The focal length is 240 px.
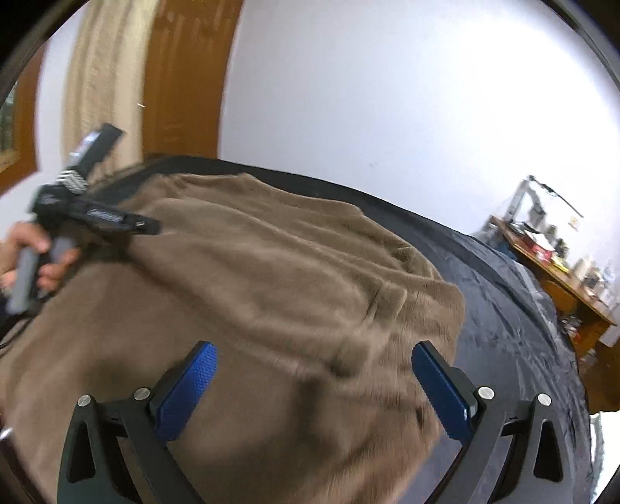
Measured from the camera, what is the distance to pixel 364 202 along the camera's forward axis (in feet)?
1.51

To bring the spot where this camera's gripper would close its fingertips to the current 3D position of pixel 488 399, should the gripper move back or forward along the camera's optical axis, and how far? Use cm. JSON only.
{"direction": "back", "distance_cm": 7.0}

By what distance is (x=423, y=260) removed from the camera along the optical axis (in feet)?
0.93

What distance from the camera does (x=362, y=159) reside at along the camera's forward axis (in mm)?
1508

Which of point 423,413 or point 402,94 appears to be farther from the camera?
point 402,94

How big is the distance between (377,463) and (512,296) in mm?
379

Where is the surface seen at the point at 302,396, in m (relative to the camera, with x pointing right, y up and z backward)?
(-0.007, -0.082, -0.145)

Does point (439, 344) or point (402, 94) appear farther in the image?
point (402, 94)

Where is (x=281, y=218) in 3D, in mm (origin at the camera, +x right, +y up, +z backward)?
(-44, 73, -320)

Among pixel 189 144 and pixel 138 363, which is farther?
pixel 189 144

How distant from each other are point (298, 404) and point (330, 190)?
0.43m

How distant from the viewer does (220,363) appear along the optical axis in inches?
5.92

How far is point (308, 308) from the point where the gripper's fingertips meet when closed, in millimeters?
54

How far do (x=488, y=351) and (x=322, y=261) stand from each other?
0.22 meters

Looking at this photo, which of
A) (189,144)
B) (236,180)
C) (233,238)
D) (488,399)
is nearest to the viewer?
(488,399)

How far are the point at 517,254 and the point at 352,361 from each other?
160.6cm

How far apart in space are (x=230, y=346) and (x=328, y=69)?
5.753ft

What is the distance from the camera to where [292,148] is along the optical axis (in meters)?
1.60

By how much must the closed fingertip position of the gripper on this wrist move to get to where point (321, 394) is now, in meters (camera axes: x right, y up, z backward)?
(0.004, -0.045, -0.017)

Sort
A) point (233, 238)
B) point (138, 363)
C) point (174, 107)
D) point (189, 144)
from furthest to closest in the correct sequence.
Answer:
point (189, 144) > point (174, 107) > point (233, 238) > point (138, 363)

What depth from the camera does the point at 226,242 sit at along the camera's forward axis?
0.23 metres

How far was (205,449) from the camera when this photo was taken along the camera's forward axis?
0.10 meters

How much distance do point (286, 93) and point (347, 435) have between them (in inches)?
73.24

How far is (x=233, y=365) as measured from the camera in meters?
0.15

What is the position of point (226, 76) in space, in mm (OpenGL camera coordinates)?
(-695, 1559, -1338)

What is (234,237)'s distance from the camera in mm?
239

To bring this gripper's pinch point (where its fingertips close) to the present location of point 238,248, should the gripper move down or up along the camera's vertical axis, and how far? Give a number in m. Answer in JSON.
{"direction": "up", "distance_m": 0.059}
